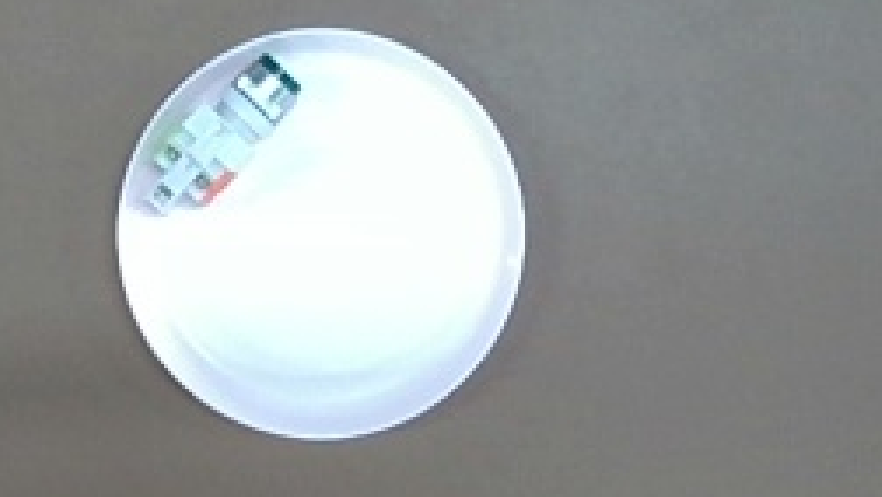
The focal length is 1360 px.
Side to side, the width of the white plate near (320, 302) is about 18.2 centimeters.
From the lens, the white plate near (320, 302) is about 63.2 centimeters away.
